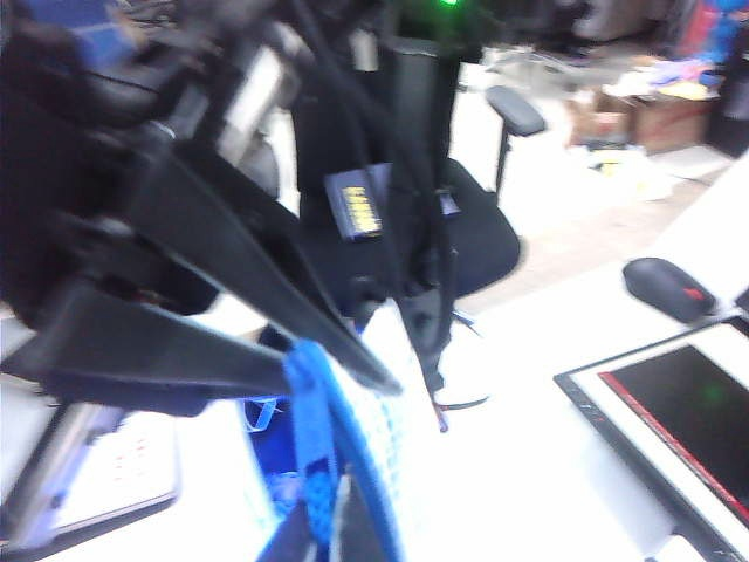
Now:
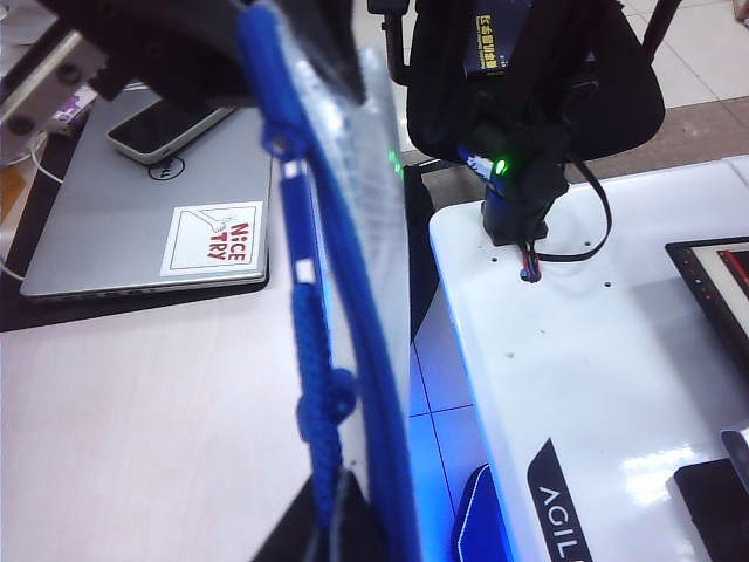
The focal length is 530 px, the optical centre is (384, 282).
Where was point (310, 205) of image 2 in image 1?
moved
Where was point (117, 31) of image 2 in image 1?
moved
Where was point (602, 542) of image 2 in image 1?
out of view
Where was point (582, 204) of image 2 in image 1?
[469, 351]
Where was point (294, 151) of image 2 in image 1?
moved
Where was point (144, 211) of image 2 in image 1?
hidden
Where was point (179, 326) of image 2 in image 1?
out of view
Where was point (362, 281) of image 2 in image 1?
moved
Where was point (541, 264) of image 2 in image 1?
[446, 414]
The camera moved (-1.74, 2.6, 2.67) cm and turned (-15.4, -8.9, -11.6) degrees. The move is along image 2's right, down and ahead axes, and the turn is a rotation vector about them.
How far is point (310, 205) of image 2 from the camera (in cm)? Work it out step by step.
In image 1: it moved, so can't triangulate
Depth ≈ 8.3 cm
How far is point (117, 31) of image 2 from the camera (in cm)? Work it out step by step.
In image 1: it moved, so can't triangulate
Depth ≈ 16.5 cm
